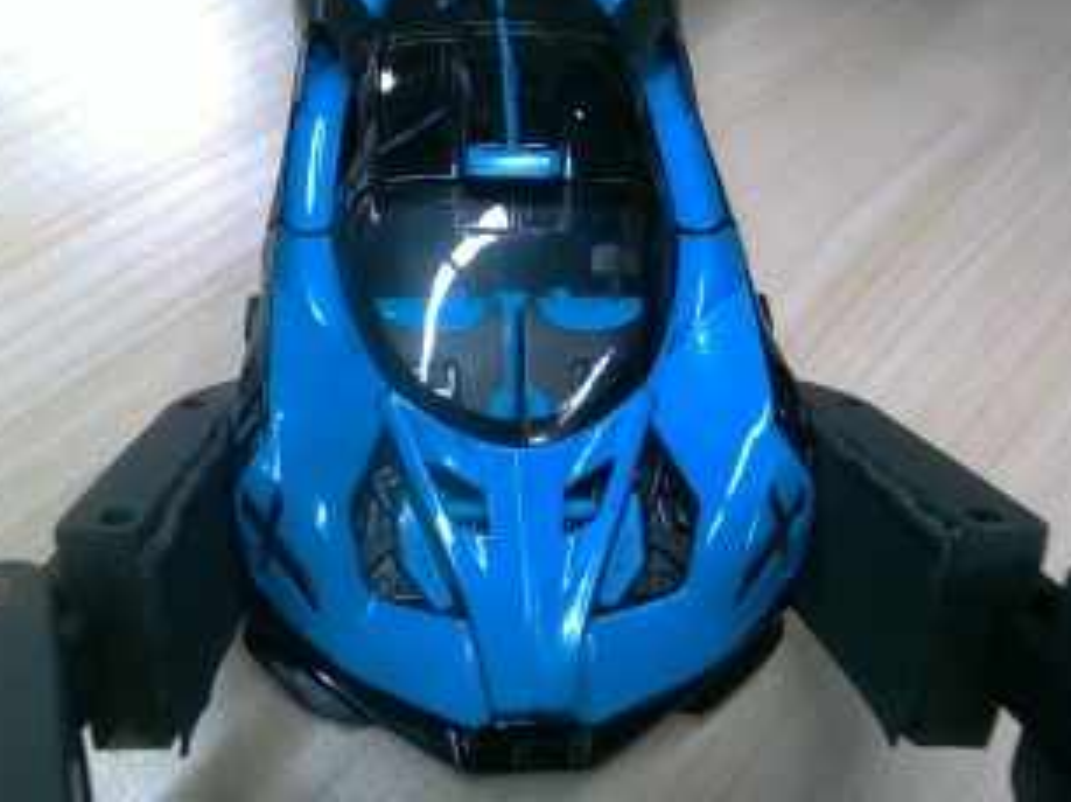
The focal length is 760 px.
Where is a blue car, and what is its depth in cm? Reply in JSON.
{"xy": [523, 453], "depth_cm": 7.8}
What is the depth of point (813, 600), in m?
0.081
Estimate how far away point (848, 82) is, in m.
0.154
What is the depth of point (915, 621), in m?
0.065
